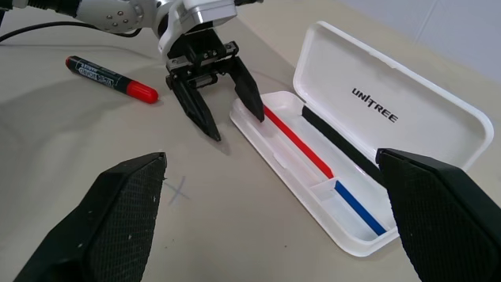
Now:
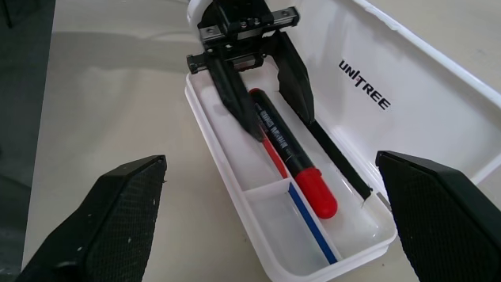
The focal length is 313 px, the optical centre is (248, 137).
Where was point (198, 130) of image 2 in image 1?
hidden
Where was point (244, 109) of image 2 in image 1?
moved
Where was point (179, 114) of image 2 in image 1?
hidden
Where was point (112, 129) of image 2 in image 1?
[62, 194]
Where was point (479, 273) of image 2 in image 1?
on the gripper
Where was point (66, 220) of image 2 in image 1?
on the gripper
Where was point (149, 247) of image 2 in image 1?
on the gripper
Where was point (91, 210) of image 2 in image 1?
on the gripper
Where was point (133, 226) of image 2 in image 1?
on the gripper
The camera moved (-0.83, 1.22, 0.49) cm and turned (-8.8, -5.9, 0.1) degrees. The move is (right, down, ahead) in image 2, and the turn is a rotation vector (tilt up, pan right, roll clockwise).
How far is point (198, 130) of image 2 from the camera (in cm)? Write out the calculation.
Same point in image 1: hidden, so can't triangulate
Depth by eye ≈ 24.9 cm
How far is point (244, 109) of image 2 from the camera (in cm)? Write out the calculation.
Same point in image 1: it moved, so can't triangulate
Depth by eye ≈ 22.6 cm
